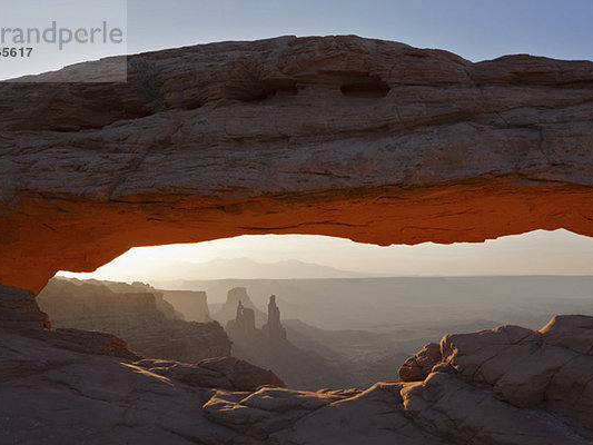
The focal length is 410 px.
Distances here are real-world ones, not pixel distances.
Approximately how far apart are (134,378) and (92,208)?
6.14 metres

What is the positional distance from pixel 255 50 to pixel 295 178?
518 cm

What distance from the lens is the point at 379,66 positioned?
1265 centimetres

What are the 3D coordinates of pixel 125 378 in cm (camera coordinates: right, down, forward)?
(-387, 353, 914)

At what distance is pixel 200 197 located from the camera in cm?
1217

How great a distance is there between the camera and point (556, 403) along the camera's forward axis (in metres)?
7.44

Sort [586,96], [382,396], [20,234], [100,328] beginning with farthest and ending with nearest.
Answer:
[100,328] → [20,234] → [586,96] → [382,396]

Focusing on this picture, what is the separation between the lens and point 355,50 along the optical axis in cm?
1261

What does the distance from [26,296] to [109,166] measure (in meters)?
4.42

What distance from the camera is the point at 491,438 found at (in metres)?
7.01

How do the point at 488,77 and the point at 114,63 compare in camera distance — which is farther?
the point at 114,63

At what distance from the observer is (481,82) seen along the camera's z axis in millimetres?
12578

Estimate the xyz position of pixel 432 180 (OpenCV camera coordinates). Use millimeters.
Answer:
(3729, -1148, 11193)

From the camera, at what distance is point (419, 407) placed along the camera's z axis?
322 inches

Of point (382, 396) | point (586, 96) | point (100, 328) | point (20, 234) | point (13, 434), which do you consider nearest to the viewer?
point (13, 434)

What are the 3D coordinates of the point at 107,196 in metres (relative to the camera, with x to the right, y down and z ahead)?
(-5.77, -0.80, 12.34)

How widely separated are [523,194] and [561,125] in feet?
6.74

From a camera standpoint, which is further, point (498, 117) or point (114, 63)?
point (114, 63)

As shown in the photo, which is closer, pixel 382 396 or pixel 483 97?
pixel 382 396

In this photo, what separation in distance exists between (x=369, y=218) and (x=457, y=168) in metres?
3.75

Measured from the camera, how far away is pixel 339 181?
11.6 m

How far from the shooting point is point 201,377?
35.2 feet

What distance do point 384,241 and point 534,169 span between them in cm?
670
